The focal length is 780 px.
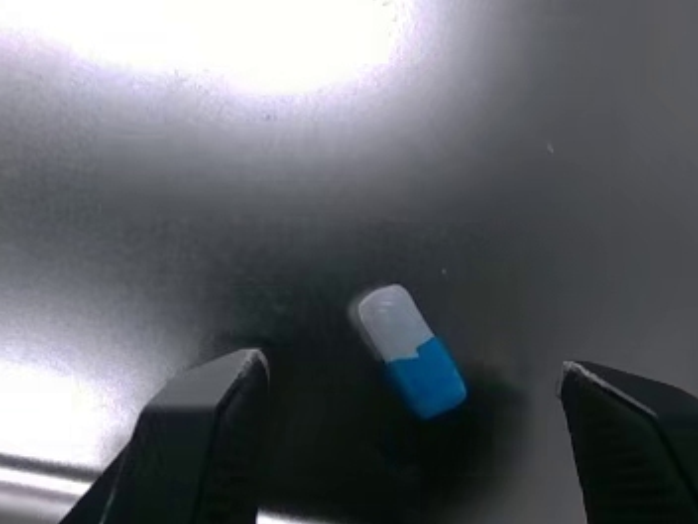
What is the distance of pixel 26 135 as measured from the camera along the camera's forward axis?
0.334ft

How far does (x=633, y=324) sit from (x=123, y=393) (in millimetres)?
74

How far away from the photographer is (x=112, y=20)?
10.5 cm

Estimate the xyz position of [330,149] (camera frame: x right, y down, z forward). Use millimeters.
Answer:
(-3, -15, 109)

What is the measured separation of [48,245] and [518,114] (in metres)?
0.068

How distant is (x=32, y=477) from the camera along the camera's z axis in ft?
0.325

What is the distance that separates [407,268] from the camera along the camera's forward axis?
10.9cm

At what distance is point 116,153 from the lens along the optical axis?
10.4cm

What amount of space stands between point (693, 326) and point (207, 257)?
0.240ft

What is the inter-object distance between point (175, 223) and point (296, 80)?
0.085 feet

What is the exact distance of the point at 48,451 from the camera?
100 mm

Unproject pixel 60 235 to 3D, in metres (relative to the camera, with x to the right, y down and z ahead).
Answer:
(-0.038, -0.003, 0.102)

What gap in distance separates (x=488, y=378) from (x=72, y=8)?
0.076 meters

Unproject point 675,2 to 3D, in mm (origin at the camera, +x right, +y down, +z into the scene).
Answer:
(49, -39, 118)

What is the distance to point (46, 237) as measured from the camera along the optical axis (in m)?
0.101

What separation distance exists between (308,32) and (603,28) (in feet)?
0.144

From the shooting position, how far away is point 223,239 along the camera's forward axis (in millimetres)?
105

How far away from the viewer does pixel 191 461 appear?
0.075m
